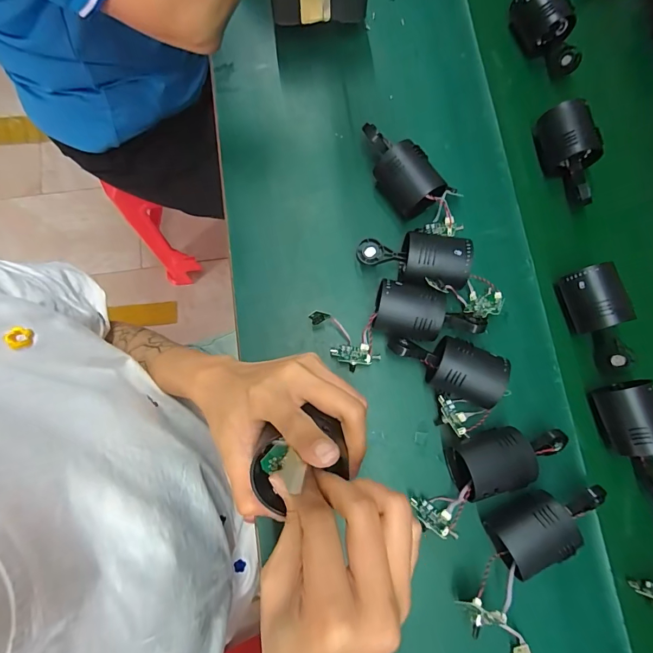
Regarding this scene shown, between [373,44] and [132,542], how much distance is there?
60.9 cm

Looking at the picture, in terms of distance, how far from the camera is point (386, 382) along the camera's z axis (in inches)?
16.38

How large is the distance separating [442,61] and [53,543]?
0.623 m

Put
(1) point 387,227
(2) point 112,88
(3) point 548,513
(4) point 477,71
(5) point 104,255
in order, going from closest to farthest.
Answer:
(3) point 548,513
(1) point 387,227
(4) point 477,71
(2) point 112,88
(5) point 104,255

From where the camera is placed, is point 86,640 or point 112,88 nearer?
point 86,640

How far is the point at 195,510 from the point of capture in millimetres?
288

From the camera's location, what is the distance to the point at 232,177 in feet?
1.509

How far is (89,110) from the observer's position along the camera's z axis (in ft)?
1.871

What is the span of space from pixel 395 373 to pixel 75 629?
319mm

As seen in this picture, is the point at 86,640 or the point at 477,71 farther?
the point at 477,71

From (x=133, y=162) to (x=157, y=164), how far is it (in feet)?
0.116

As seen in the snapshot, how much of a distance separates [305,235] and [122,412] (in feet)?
0.907

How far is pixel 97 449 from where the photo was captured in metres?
0.233

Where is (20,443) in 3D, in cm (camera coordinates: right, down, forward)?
(-16.2, 6.2, 20.2)

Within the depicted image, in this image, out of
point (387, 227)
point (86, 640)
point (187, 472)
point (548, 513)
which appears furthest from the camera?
point (387, 227)

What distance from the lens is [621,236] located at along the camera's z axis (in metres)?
0.576

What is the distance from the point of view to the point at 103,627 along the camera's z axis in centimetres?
19.7

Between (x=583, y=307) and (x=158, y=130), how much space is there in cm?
66.2

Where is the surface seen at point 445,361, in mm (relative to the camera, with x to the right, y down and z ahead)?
(115, 34, 362)

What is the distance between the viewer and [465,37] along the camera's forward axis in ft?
1.643

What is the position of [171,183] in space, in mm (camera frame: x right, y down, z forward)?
(-267, -249, 660)

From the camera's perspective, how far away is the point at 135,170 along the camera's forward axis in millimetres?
638

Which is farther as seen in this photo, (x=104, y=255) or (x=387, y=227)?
(x=104, y=255)
